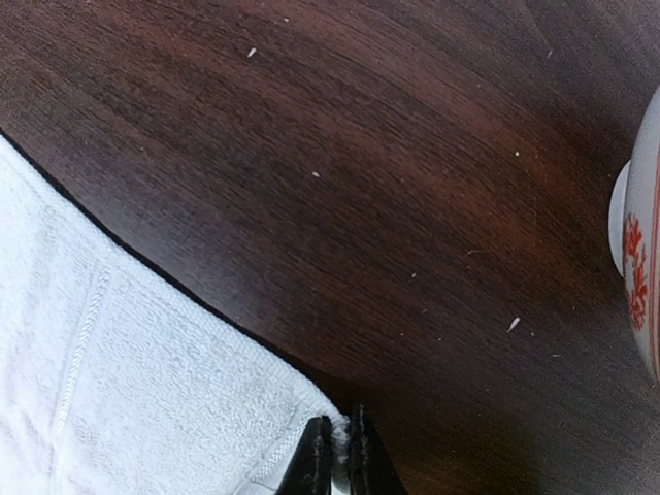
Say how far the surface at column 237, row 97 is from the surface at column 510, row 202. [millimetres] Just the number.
79
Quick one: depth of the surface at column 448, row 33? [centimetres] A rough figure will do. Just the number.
8
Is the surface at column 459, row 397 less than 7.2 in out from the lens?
Yep
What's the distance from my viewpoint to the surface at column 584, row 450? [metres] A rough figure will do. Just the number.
0.10
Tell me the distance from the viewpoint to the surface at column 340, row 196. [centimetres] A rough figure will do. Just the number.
9
